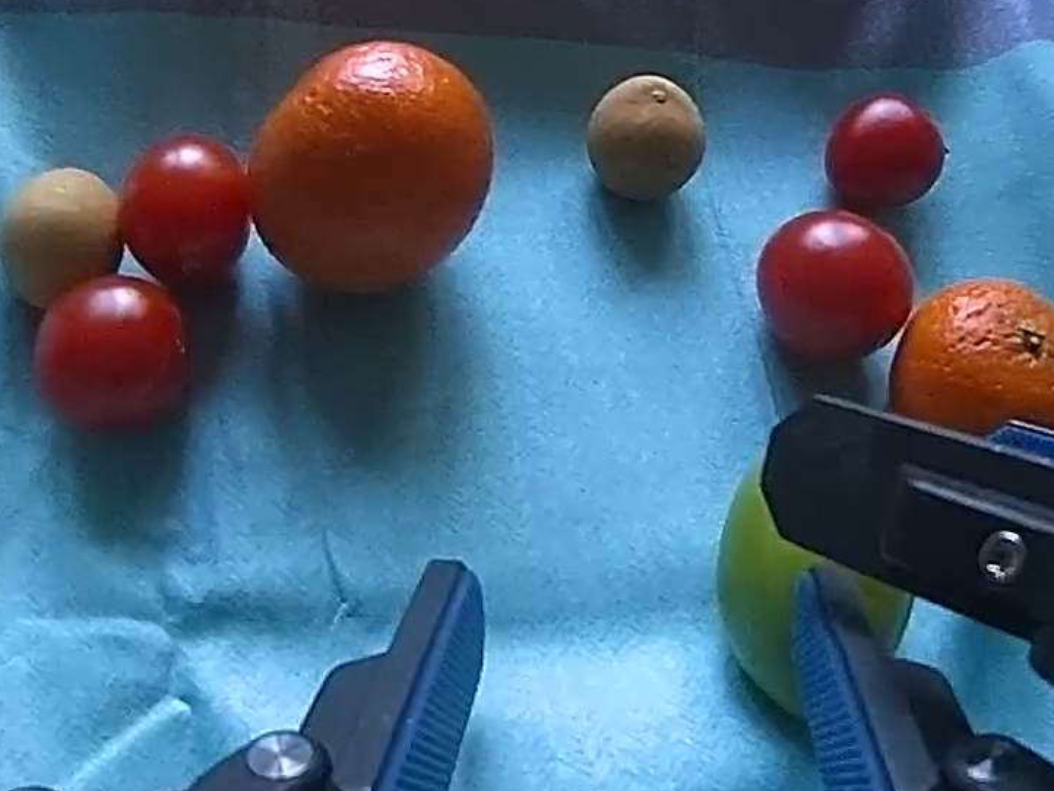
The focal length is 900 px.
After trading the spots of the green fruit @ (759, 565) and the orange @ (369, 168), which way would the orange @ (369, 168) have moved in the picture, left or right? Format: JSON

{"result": "right"}

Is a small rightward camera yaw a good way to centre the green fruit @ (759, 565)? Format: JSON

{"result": "yes"}

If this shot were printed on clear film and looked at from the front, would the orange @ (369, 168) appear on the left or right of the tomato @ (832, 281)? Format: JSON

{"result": "left"}

